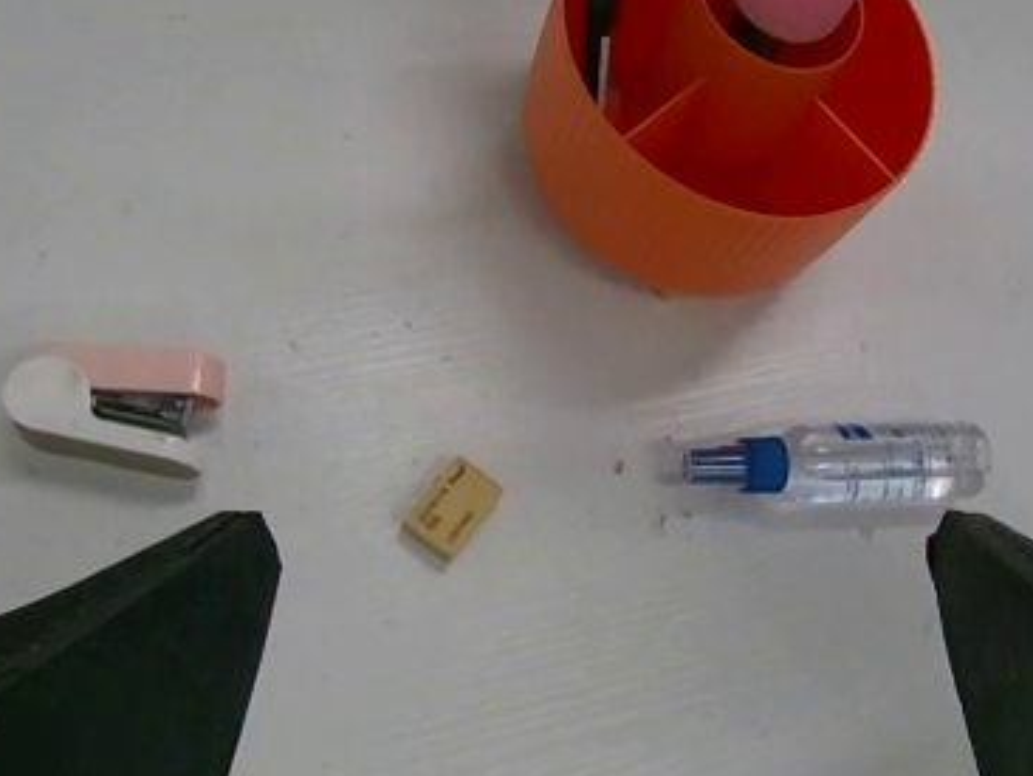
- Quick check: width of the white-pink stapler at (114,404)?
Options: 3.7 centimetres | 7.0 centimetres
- 3.7 centimetres
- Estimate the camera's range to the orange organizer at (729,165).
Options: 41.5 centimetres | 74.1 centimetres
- 41.5 centimetres
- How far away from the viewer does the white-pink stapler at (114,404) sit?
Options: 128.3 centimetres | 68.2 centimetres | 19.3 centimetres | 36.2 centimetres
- 36.2 centimetres
